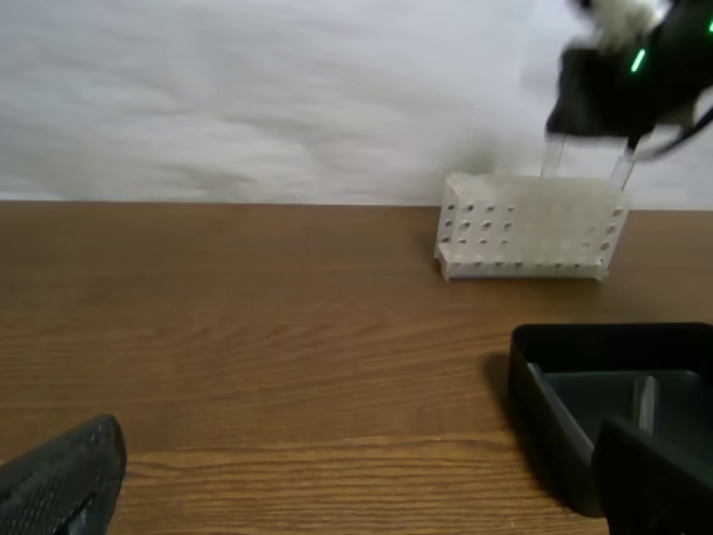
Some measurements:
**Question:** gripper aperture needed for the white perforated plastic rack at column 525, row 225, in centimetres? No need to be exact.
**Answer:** I'd estimate 10 centimetres.

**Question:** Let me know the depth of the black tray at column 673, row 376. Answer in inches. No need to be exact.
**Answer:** Around 15 inches.

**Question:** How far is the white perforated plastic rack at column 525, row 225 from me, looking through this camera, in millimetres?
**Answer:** That's 475 millimetres.

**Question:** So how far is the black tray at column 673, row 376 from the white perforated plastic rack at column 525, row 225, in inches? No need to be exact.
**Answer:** Looks like 7 inches.

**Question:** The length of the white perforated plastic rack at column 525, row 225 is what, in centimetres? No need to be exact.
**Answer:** I'd put the white perforated plastic rack at column 525, row 225 at 19 centimetres.

